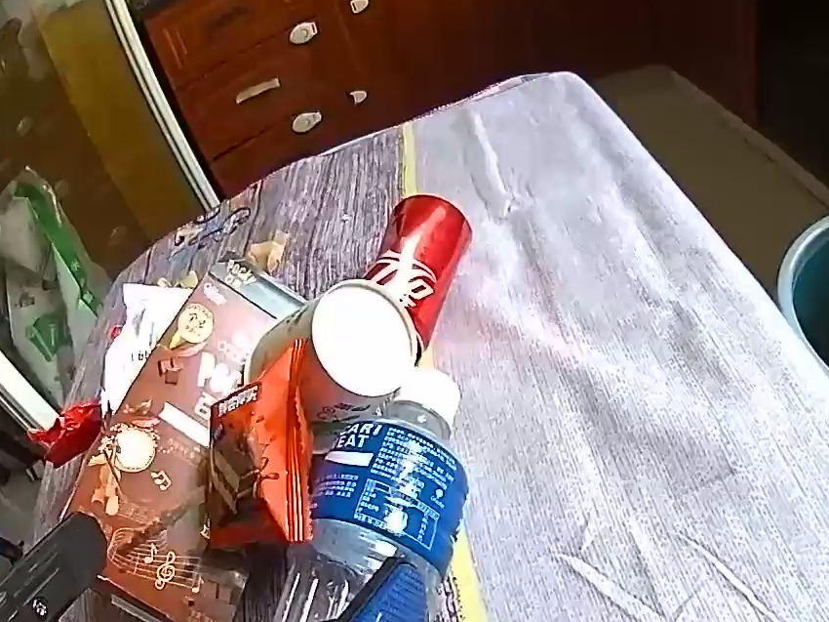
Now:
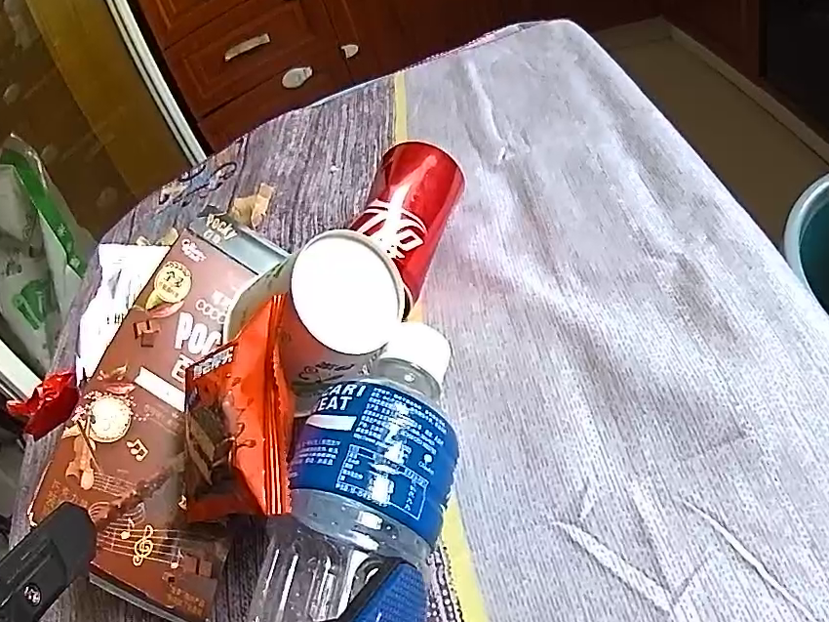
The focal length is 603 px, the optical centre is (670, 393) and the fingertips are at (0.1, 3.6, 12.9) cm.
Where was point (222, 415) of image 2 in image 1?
[247, 449]
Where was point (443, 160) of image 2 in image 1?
[451, 213]
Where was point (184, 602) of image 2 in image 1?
out of view
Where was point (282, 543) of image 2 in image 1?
[301, 570]
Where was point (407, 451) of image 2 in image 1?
[420, 486]
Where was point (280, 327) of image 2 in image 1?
[301, 370]
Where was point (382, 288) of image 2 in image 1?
[396, 335]
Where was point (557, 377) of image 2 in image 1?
[560, 419]
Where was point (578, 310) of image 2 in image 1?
[580, 355]
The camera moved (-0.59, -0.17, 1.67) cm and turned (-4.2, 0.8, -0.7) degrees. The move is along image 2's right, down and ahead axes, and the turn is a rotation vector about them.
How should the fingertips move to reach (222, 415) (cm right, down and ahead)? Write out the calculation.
Match in image 1: (247, 449)
Lens distortion: too large to triangulate
Depth ~ 16.8 cm
Right of the camera ~ -15.7 cm
Down from the camera ~ 0.8 cm
Offset = (right, down, depth) - fingertips = (-15.7, 0.8, 16.8) - (0.1, 3.6, 12.9) = (-15.8, -2.8, 3.9) cm
Between the fingers? no
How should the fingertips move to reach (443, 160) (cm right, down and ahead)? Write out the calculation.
Match in image 1: (451, 213)
Lens distortion: too large to triangulate
Depth ~ 29.9 cm
Right of the camera ~ -12.6 cm
Down from the camera ~ -12.9 cm
Offset = (right, down, depth) - fingertips = (-12.6, -12.9, 29.9) - (0.1, 3.6, 12.9) = (-12.7, -16.5, 17.0) cm
Between the fingers? no
